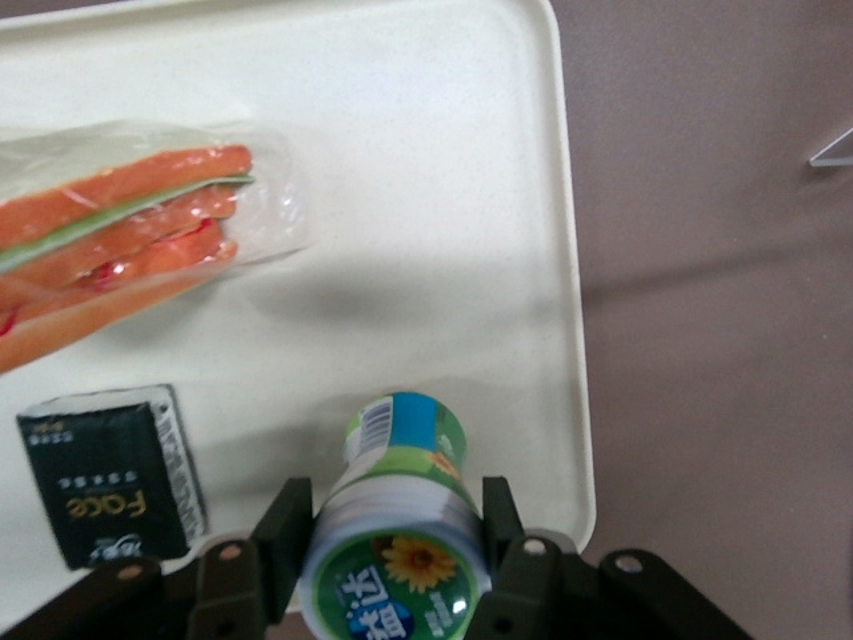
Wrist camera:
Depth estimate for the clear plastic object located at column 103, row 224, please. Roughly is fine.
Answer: 15 cm
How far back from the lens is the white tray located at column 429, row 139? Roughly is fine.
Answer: 21 cm
